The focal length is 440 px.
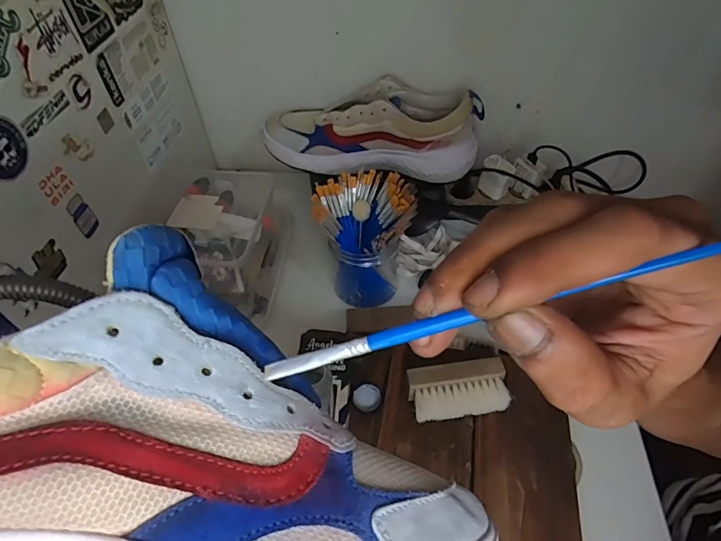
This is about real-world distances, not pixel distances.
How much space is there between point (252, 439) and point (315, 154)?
504 millimetres

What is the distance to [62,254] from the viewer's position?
442 mm

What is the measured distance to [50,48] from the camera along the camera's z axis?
0.410m

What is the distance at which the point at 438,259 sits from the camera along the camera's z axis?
60.9 centimetres

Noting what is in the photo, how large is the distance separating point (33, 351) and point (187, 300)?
4.6 cm

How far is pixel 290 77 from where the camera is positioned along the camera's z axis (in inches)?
26.77

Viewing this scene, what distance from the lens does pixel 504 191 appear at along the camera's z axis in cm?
62.8

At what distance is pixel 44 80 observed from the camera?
0.407 m

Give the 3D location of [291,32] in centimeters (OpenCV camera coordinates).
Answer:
(-9.7, -33.2, 61.3)

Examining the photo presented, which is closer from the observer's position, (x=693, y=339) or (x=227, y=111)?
(x=693, y=339)

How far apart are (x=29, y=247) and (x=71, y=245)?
0.162ft

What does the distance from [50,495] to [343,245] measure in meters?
0.407

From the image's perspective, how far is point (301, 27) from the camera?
602 millimetres

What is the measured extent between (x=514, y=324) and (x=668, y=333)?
59 mm

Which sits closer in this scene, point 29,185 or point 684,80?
point 29,185

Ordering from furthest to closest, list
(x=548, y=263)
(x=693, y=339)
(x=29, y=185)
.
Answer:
(x=29, y=185), (x=693, y=339), (x=548, y=263)

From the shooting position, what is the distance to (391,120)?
0.559 metres

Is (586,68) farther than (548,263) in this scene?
Yes

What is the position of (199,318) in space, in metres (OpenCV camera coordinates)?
(-0.058, 0.017, 0.159)

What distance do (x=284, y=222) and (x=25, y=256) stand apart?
0.327 meters

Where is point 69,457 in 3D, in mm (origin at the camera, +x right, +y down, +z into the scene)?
(-86, 55, 130)

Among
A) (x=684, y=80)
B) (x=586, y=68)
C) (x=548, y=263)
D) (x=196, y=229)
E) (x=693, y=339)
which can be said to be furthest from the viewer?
(x=586, y=68)

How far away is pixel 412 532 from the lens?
16.5cm
